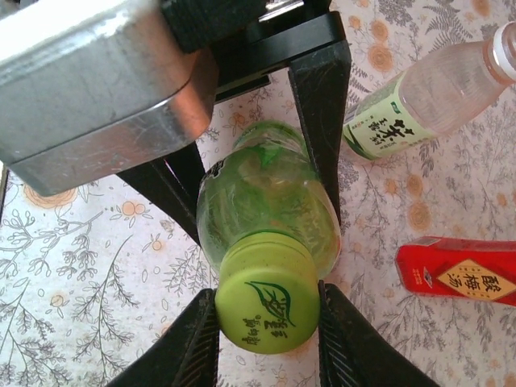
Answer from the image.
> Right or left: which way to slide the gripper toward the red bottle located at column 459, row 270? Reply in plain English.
Going by the photo, right.
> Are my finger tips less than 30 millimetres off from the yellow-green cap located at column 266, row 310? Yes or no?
yes
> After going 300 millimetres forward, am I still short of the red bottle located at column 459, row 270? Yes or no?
no
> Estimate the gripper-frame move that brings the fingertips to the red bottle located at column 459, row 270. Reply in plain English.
It's 188 millimetres right, 124 millimetres down and 161 millimetres forward.
